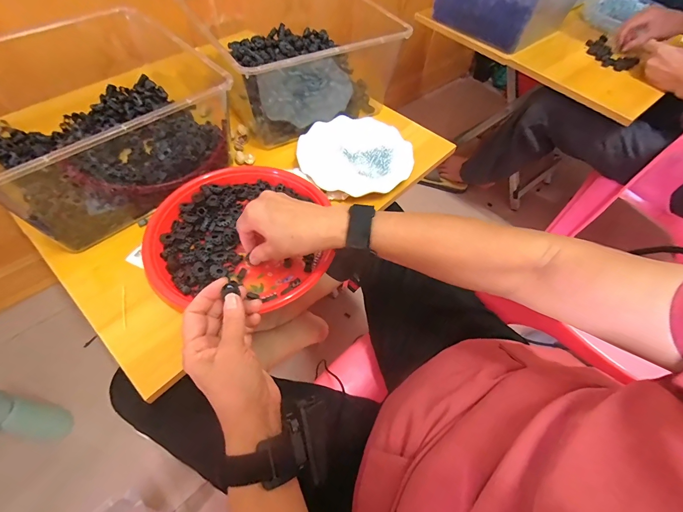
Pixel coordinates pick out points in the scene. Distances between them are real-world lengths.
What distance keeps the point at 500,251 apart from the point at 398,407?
0.671 ft

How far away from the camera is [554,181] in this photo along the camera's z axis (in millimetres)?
1279

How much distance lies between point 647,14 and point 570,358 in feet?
3.104

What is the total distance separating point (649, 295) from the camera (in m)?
0.244

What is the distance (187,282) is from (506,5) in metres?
0.914

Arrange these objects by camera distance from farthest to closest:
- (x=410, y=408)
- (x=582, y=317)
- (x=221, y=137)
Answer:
(x=221, y=137)
(x=410, y=408)
(x=582, y=317)

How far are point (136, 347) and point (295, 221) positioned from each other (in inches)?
9.27

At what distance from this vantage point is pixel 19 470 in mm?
912

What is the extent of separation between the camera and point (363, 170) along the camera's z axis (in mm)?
558

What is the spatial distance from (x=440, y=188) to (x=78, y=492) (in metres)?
1.502

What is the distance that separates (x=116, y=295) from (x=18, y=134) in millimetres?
331

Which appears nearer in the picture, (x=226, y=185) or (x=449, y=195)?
(x=226, y=185)

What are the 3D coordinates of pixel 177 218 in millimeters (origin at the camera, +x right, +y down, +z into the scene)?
(-229, -53, 476)

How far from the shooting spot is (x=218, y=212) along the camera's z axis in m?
0.479

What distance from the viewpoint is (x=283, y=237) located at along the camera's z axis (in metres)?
0.355

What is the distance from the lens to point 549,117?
2.779 ft

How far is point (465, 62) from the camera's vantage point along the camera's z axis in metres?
1.764

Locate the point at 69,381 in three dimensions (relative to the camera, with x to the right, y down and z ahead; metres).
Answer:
(-0.869, 0.403, 1.090)

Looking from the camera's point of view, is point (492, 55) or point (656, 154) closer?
point (656, 154)

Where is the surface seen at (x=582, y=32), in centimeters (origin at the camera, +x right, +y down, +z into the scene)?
(68.5, -63.5, 96.7)

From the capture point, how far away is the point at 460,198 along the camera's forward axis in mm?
1260

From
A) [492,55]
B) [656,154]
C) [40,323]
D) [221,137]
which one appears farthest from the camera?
[40,323]

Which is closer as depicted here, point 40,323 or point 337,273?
point 337,273
